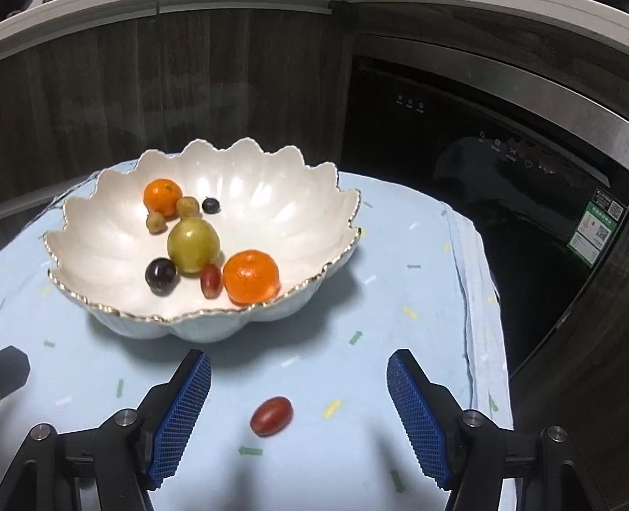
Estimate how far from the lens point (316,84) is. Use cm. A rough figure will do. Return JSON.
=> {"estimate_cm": 64}
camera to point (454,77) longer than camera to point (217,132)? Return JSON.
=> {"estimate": false}
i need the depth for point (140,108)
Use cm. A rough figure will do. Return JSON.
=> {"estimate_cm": 51}
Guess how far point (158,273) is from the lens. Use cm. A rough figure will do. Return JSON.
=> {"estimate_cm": 24}
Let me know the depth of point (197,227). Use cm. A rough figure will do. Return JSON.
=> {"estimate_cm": 26}
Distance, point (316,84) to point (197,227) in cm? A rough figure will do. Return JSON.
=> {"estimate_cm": 54}
